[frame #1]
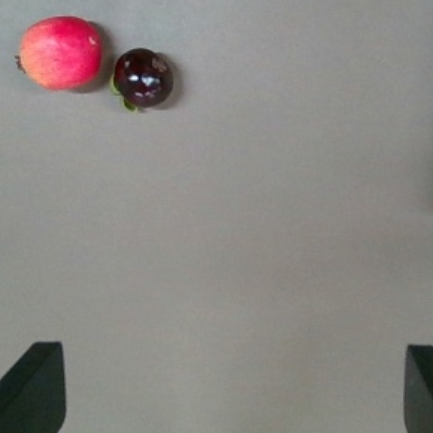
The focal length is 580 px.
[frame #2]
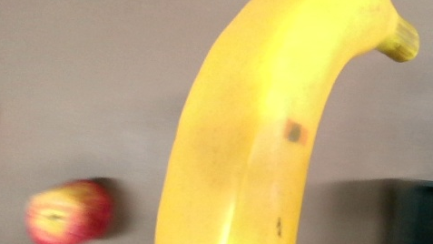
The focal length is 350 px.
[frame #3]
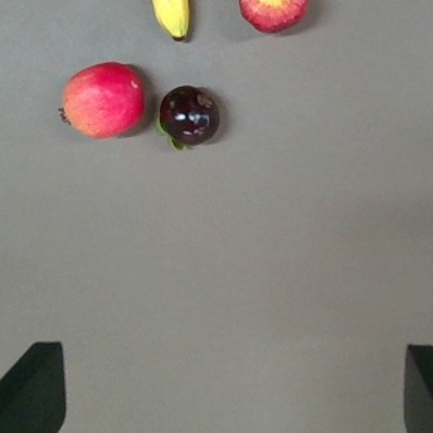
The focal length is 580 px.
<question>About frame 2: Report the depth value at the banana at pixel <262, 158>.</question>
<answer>0.096m</answer>
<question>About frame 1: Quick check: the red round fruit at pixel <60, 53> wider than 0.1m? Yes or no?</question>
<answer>no</answer>
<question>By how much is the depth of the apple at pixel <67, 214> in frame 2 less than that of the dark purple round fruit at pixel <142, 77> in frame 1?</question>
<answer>0.241m</answer>
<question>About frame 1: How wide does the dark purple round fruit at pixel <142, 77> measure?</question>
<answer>0.060m</answer>
